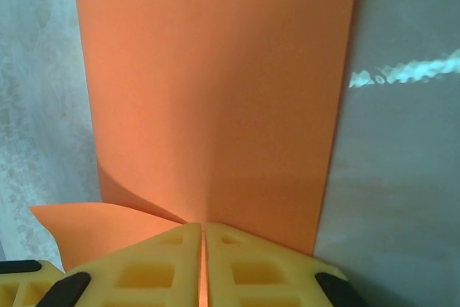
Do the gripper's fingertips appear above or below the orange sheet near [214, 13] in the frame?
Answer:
below
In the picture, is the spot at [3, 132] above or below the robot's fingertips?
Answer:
above
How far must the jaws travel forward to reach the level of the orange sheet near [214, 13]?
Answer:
7 mm
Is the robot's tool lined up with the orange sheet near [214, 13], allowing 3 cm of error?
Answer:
nope
